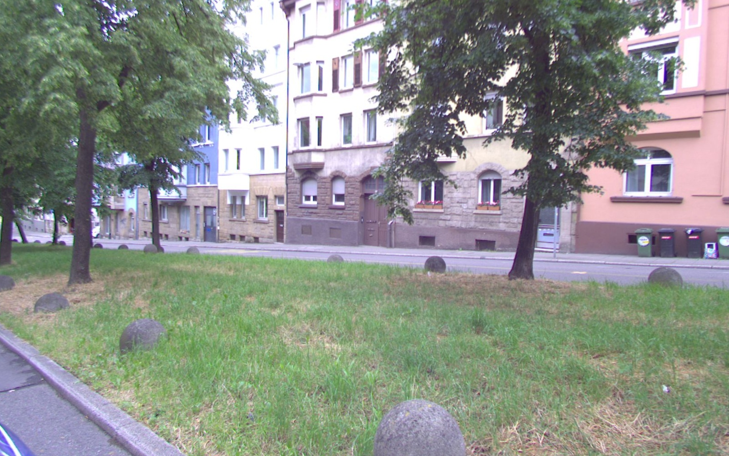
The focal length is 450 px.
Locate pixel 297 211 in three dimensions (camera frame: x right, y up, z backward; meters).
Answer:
(-4.19, 1.00, -28.37)

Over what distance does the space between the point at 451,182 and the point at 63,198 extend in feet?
71.4

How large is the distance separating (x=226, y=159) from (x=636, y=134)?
98.9ft

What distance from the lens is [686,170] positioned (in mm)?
14486

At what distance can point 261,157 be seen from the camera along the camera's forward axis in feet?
103

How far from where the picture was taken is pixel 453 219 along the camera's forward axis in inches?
810

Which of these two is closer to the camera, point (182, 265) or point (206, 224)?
point (182, 265)

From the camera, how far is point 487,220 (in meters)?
19.4

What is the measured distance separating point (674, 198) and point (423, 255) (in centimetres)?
897

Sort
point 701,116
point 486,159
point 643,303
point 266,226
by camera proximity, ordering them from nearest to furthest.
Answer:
point 643,303 < point 701,116 < point 486,159 < point 266,226

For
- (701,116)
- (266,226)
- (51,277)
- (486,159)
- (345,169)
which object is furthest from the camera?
(266,226)

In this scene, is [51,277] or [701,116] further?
[701,116]

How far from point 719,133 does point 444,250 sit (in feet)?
35.1

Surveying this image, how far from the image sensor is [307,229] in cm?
2763

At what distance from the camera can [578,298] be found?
5.90 metres

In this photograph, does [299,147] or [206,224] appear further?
[206,224]

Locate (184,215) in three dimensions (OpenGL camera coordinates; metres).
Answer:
(-15.41, 1.10, -39.08)

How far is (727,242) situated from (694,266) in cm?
207

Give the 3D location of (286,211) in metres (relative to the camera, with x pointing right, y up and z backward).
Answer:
(-5.00, 1.02, -29.11)

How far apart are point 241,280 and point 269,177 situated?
21.9 m

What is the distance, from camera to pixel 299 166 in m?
27.2

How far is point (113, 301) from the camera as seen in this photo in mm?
7792

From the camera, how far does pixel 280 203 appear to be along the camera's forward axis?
99.8ft
